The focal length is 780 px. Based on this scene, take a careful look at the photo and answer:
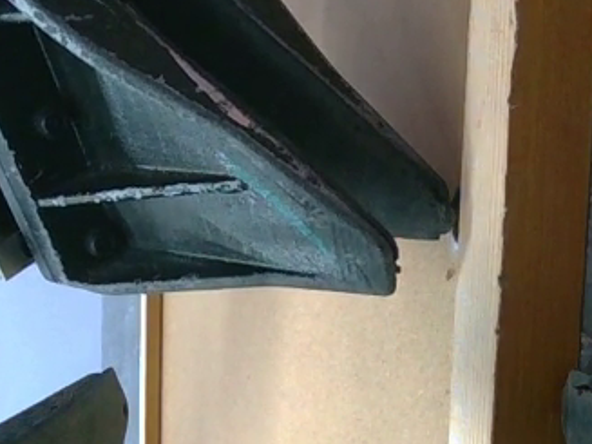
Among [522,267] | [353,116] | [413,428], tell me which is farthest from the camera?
[413,428]

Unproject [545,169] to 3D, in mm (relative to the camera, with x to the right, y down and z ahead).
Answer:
(47, -10, 147)

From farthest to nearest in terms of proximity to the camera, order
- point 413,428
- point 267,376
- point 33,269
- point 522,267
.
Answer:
point 33,269 → point 267,376 → point 413,428 → point 522,267

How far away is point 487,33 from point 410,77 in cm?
4.7

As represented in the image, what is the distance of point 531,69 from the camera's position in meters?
0.14

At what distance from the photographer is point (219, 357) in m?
0.35

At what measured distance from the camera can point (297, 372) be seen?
26.4 cm

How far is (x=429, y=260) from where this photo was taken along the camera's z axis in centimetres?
18.8

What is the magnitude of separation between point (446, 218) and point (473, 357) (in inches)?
1.34

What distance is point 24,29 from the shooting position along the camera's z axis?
0.17 m

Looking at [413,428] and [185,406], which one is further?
[185,406]

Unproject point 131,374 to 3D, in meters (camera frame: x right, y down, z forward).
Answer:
(-0.124, 0.116, 0.592)

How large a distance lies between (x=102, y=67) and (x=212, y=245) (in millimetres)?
44

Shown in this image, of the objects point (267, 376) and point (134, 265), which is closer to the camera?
point (134, 265)

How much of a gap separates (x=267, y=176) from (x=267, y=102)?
0.03 m

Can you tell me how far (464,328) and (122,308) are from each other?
0.50 m

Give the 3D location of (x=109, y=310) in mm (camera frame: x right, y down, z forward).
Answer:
(-160, 78, 684)

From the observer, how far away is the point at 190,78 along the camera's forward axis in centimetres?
15.7

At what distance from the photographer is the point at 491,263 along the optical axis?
14.6 centimetres

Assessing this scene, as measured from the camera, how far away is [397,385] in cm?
20.0

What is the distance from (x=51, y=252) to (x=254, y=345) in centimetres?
14.0

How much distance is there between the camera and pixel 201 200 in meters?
0.17

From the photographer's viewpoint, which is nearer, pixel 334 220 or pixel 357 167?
pixel 334 220
